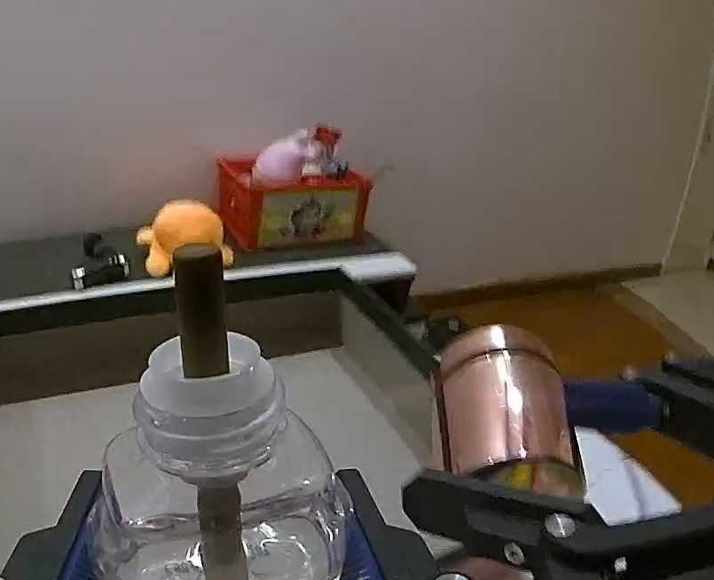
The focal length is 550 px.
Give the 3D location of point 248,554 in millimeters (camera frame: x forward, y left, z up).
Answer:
(85, 17, -46)

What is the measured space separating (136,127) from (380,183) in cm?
72.9

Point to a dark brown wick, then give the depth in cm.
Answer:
[200, 309], 8.1 cm

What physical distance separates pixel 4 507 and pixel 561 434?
25.2 centimetres

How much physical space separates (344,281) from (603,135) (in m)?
2.117

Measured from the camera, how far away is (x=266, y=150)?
1236mm

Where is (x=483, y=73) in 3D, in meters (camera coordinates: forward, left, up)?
(1.616, -0.432, 0.679)

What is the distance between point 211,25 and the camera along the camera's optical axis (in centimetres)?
112.0

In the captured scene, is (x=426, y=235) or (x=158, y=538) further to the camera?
(x=426, y=235)

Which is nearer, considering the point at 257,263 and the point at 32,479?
the point at 32,479

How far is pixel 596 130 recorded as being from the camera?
6.733 ft

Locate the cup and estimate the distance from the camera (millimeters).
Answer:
(504, 407), 148 millimeters

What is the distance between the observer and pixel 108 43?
3.312 ft

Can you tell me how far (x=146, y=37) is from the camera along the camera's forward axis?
105.2cm

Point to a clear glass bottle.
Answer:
(220, 540)

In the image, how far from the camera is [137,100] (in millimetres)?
1109

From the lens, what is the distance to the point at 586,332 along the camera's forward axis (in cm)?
211.1

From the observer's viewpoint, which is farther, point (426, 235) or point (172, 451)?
point (426, 235)

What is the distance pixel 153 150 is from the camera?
1.185 m

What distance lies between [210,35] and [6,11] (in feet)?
1.512
